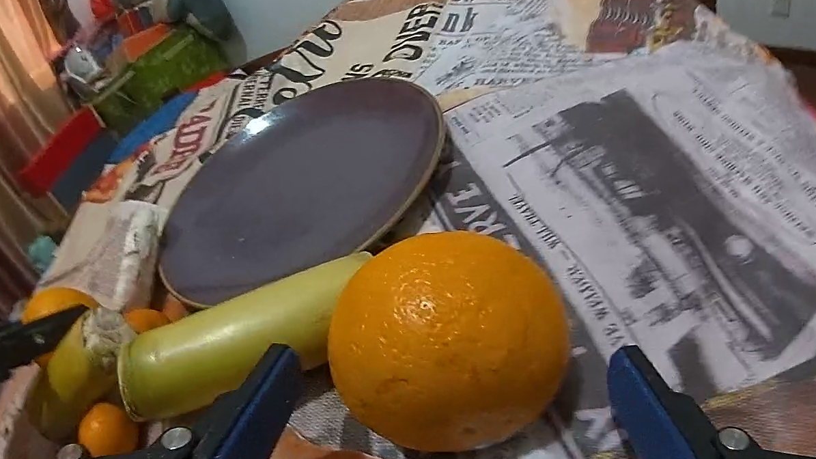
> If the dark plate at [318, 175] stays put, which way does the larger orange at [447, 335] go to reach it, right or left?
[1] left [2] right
[1]
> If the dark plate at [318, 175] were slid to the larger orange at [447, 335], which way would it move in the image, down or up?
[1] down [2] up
[1]
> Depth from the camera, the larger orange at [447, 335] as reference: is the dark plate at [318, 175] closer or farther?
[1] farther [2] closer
[1]
